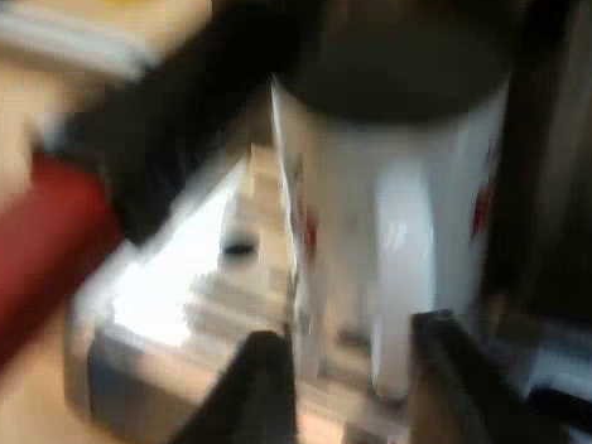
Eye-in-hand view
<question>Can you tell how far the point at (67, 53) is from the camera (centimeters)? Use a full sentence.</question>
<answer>In this image, the depth of the point at (67, 53) is roughly 55.5 centimeters.</answer>
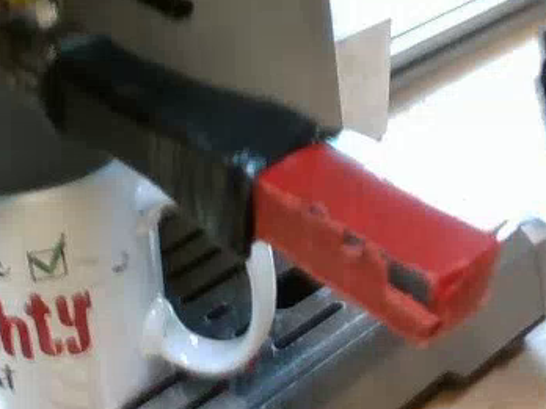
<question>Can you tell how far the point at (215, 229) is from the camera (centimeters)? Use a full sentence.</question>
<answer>In this image, the depth of the point at (215, 229) is roughly 20.2 centimeters.</answer>
